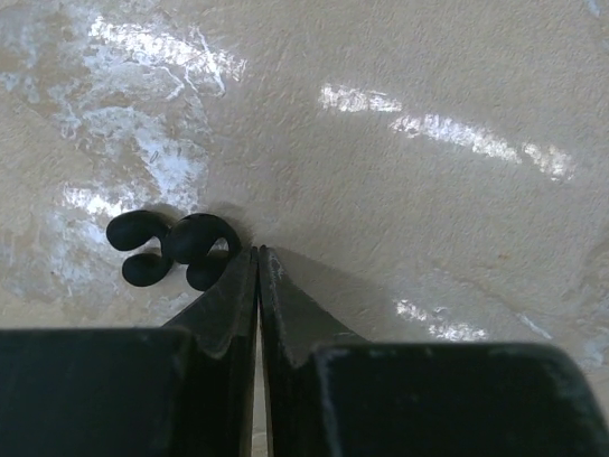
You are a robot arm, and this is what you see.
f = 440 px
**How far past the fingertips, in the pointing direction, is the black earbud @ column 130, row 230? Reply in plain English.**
The fingertips would come level with the black earbud @ column 130, row 230 after a forward move of 0.3 inches.

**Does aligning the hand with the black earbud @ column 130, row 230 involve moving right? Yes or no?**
no

